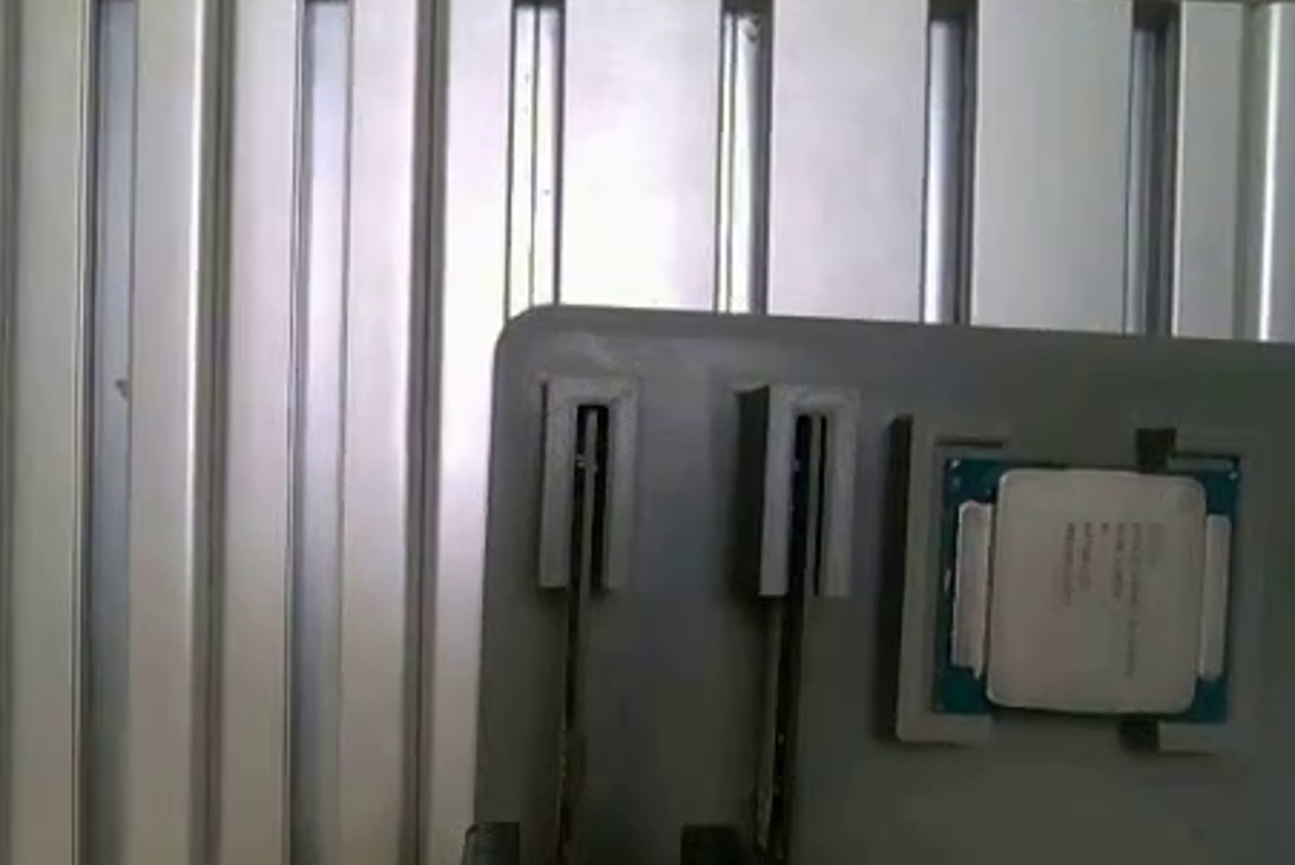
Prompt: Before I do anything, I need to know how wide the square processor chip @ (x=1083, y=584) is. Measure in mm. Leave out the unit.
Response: 50

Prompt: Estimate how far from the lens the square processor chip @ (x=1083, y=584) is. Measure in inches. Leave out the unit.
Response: 7.7

